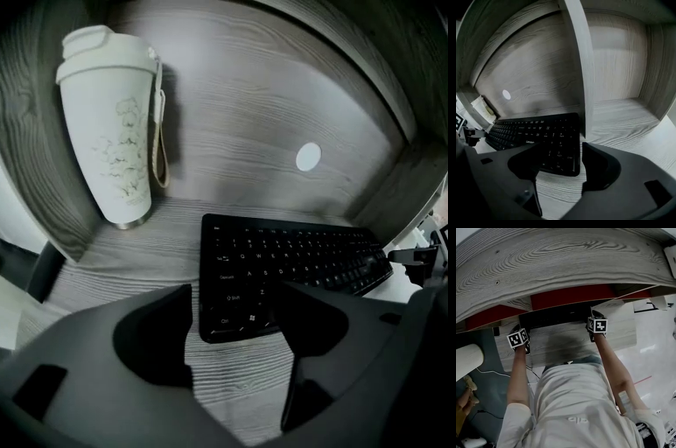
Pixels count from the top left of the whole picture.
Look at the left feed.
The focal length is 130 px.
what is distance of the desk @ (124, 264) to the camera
0.12 metres
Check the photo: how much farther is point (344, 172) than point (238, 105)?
0.07 metres
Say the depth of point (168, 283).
0.12 metres
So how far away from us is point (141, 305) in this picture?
0.06 metres
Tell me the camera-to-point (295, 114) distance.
0.13 metres
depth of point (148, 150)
0.13 metres
